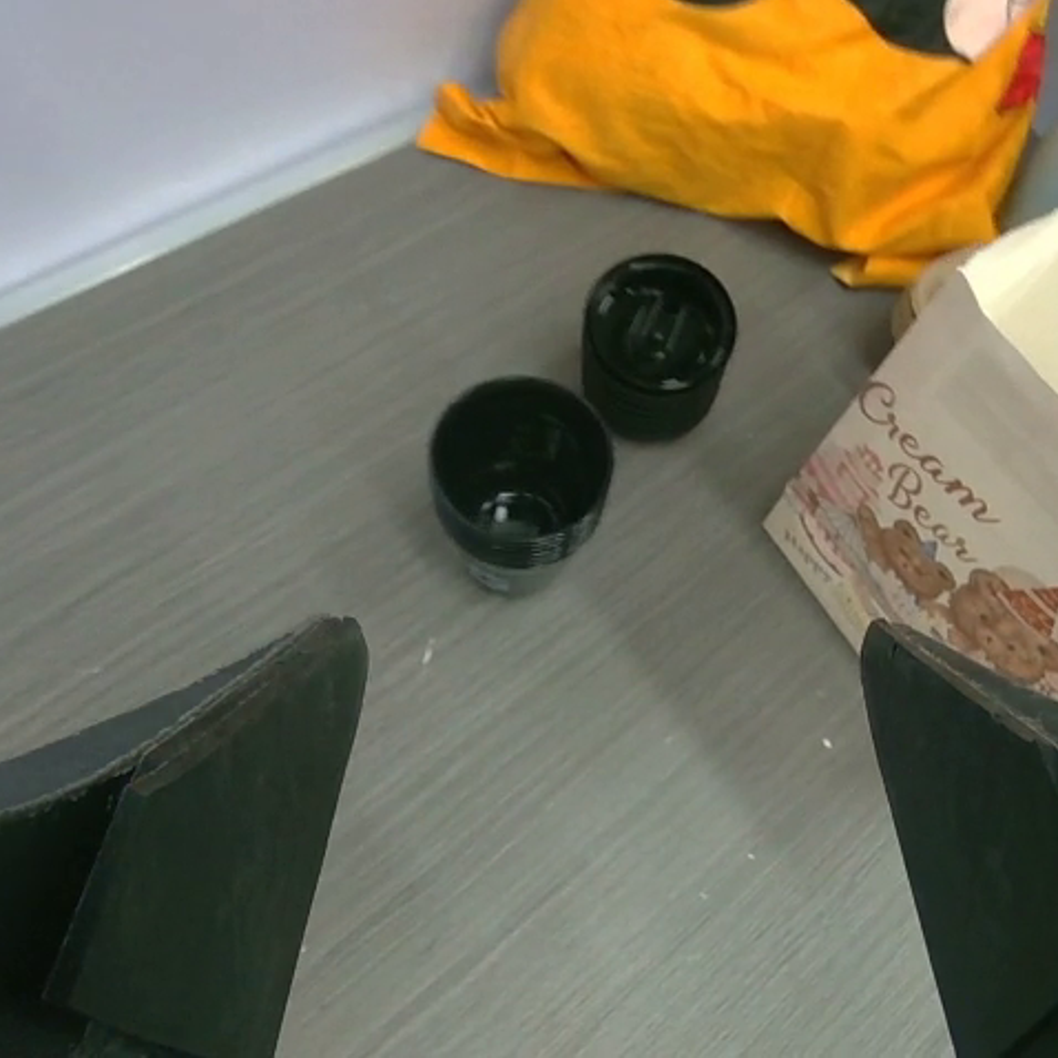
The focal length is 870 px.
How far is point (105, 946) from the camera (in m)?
0.076
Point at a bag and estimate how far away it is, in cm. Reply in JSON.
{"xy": [857, 118], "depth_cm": 55.8}
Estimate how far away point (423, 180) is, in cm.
62.5
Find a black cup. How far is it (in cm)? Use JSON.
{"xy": [660, 317], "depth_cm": 51.9}
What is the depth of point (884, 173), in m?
0.586
